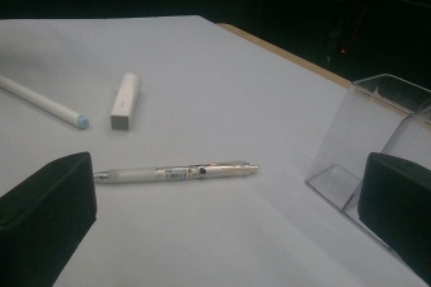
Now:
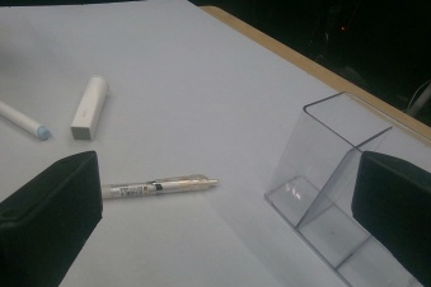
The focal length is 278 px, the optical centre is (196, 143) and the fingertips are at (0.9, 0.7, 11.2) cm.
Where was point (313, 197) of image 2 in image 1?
[355, 183]
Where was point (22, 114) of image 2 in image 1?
[61, 105]
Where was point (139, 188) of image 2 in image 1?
[183, 171]
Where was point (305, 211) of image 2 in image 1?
[350, 195]
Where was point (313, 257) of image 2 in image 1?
[363, 237]
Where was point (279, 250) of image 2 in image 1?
[328, 231]
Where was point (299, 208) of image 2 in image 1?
[343, 193]
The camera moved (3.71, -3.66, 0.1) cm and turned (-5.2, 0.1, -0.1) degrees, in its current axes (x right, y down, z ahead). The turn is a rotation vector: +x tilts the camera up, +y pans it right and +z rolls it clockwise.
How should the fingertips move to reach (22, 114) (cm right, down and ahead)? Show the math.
In image 1: (61, 105)
Lens distortion: small
Without the rotation = (61, 105) rotated by (5.2, -0.1, 0.1) degrees = (58, 79)
Shift in x = 58 - 22 = 36 px
Pixels from centre = 58 - 196 = -138 px
Depth = (focal length * move right - pixels from centre * move ahead) / shift = (278 * 3.71 - (-138) * 0.1) / 36 = (1031.38 - (-13.8)) / 36 = 1045.18 / 36 = 29.0 cm
Right of the camera: about -18.5 cm
Down from the camera: about -3.0 cm
From the fingertips = (right, down, depth) - fingertips = (-18.5, -3.0, 29.0) - (0.9, 0.7, 11.2) = (-19.4, -3.7, 17.8) cm
Would closing now pinch that exact spot? no
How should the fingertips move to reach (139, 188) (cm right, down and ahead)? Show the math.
In image 1: (183, 171)
Lens distortion: small
Without the rotation = (183, 171) rotated by (5.2, -0.1, 0.1) degrees = (183, 146)
Shift in x = 183 - 139 = 44 px
Pixels from centre = 183 - 196 = -13 px
Depth = (focal length * move right - pixels from centre * move ahead) / shift = (278 * 3.71 - (-13) * 0.1) / 44 = (1031.38 - (-1.3)) / 44 = 1032.68 / 44 = 23.5 cm
Right of the camera = (x - centre x) * depth / focal length = (139 - 196) * 23.5 / 278 = -4.8 cm
Down from the camera = (y - centre y) * depth / focal length = (188 - 143) * 23.5 / 278 = 3.8 cm
From the fingertips = (right, down, depth) - fingertips = (-4.8, 3.8, 23.5) - (0.9, 0.7, 11.2) = (-5.7, 3.1, 12.3) cm
Would closing now pinch that exact spot? no
